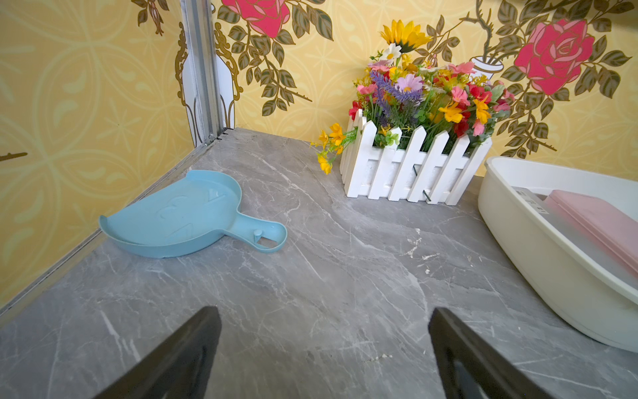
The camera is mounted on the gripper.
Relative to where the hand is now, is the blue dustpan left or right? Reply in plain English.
That's left.
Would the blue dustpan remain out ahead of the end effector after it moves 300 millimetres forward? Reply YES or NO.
NO
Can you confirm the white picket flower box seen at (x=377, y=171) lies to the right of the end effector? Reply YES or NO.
YES
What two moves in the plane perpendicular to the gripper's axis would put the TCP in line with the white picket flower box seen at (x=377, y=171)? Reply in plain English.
Move the gripper 87 millimetres to the right and 37 millimetres down.
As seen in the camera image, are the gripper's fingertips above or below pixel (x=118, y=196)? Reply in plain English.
The gripper's fingertips appear below pixel (x=118, y=196) in the camera image.
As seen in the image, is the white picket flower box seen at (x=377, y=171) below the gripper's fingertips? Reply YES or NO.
NO.
